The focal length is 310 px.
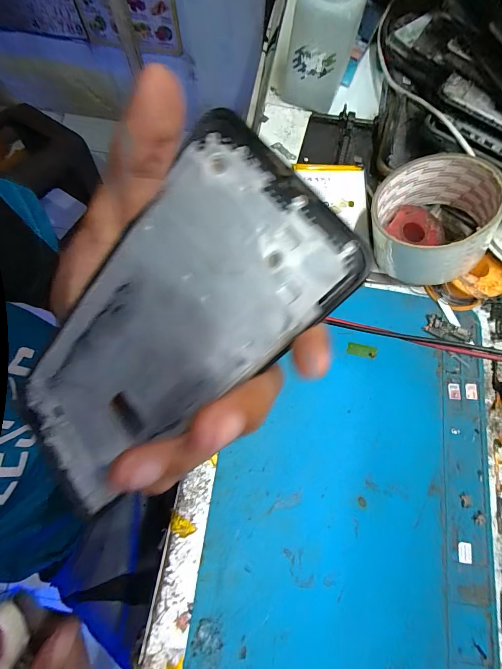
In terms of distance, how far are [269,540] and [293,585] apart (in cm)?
3.1

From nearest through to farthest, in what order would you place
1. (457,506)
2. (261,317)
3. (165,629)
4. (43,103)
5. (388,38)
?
(261,317)
(165,629)
(457,506)
(388,38)
(43,103)

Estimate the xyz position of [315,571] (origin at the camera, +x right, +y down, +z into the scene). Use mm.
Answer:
(43, 158, 204)

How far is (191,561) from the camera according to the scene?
20.3cm

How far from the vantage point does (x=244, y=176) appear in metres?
0.095

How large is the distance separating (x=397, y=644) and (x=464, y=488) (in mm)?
110

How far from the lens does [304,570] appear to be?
0.204 meters

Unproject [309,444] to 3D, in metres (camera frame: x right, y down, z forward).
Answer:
(0.044, 0.082, 0.228)

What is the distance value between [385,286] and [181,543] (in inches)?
9.88

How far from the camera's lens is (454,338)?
0.833 feet

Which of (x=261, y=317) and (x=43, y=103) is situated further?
(x=43, y=103)

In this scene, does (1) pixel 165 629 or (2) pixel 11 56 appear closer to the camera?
(1) pixel 165 629

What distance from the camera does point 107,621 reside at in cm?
43.5

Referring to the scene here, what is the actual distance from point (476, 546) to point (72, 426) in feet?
0.889

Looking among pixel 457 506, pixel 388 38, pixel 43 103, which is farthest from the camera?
pixel 43 103

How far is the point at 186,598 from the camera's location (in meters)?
0.197

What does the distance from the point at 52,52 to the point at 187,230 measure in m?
1.825

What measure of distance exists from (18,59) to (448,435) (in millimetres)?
1993

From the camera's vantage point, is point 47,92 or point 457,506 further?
point 47,92

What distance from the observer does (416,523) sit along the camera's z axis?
8.46 inches

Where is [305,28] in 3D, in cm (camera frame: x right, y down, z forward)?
(4.6, -25.8, 25.9)

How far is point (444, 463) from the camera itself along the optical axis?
22.8 centimetres

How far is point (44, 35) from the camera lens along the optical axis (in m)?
1.226
